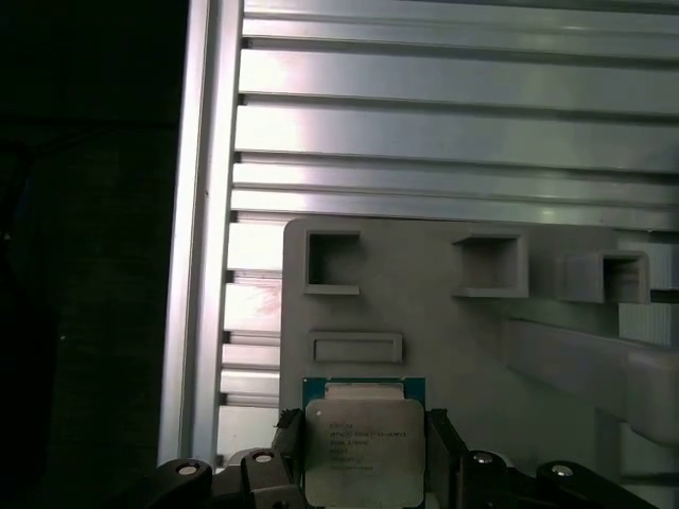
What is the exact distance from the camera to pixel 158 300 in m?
1.101

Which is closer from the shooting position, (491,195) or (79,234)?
(491,195)

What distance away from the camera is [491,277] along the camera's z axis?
0.267m

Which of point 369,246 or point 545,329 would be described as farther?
point 369,246

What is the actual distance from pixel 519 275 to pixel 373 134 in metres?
0.130

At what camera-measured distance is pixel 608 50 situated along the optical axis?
28.5 cm

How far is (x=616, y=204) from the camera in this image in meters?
0.280

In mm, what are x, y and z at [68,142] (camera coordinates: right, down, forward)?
(-695, -303, 1071)

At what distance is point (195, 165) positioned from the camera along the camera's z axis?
0.916 ft

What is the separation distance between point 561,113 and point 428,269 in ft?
0.465

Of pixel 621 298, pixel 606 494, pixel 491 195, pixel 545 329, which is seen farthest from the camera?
pixel 491 195

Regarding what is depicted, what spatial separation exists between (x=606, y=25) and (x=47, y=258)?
127.7 cm

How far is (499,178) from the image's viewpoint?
0.923 feet

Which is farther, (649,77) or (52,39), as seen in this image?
(52,39)

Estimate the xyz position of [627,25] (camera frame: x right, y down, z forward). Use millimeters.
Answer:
(198, -161, 285)

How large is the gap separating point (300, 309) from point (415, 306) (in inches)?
2.88

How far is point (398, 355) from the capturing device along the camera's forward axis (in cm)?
25.4

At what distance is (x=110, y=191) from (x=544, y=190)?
44.49 inches

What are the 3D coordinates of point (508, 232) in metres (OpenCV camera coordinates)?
(0.095, -0.015, 0.234)

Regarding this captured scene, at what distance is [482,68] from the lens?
0.284 m

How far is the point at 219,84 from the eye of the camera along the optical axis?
0.283 metres

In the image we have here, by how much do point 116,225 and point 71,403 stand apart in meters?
0.481

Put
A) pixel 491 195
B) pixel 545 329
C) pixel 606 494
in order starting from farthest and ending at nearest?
pixel 491 195 → pixel 545 329 → pixel 606 494
